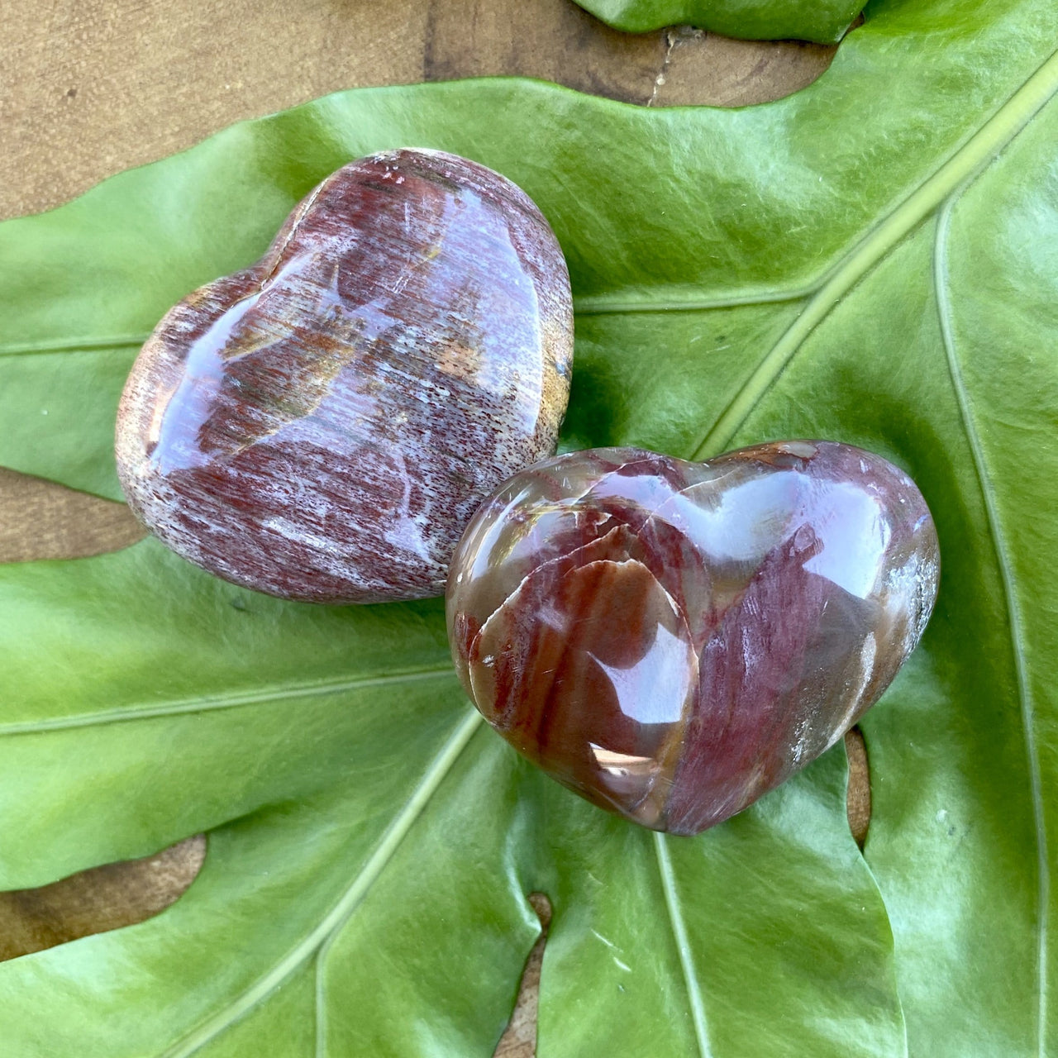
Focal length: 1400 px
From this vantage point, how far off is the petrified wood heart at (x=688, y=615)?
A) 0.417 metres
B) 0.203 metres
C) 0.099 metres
B)
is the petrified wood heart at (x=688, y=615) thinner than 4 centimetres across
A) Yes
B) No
B)
